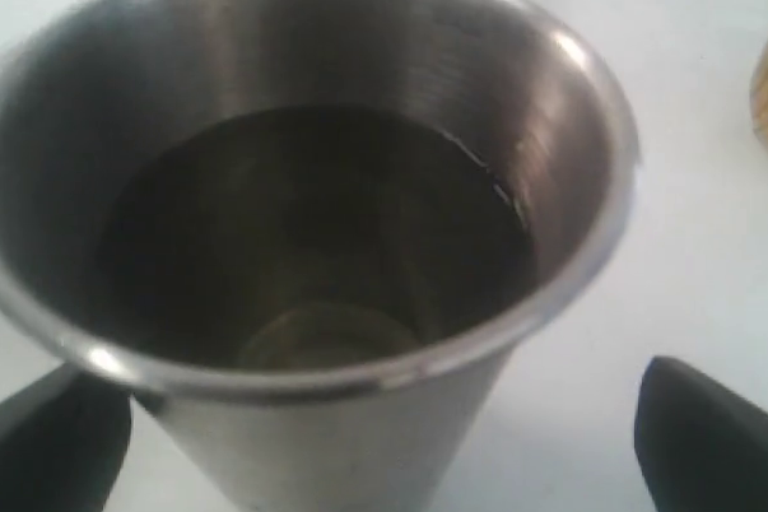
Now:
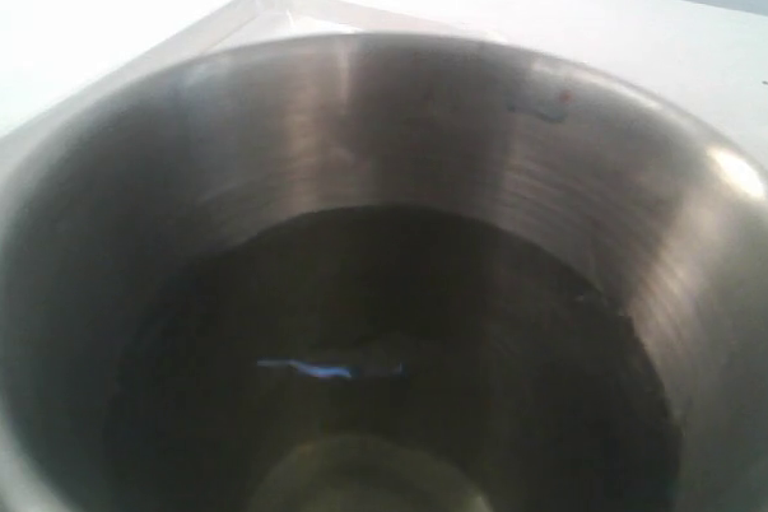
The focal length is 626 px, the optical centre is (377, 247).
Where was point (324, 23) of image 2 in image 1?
out of view
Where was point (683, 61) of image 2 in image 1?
out of view
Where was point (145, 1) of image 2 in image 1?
out of view
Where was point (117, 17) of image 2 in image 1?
out of view
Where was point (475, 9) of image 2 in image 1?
out of view
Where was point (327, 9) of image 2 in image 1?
out of view
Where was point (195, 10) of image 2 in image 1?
out of view
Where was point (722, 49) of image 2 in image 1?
out of view
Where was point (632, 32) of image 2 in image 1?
out of view
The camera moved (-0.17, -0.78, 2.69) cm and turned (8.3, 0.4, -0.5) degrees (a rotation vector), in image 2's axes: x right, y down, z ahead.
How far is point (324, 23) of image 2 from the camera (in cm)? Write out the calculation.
In image 1: out of view, so can't triangulate
Estimated depth ≈ 41.0 cm
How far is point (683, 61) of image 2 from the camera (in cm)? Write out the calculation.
In image 1: out of view, so can't triangulate
Estimated depth ≈ 38.0 cm
